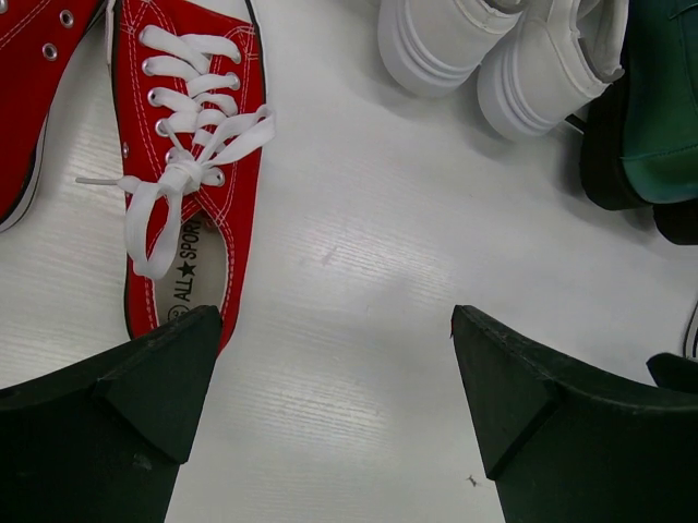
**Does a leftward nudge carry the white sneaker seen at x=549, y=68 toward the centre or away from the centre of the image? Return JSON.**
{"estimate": "toward the centre"}

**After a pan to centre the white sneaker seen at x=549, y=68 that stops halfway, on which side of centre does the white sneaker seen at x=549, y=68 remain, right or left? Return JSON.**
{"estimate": "right"}

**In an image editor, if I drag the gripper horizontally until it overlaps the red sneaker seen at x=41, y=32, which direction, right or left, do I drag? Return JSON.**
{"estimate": "left"}

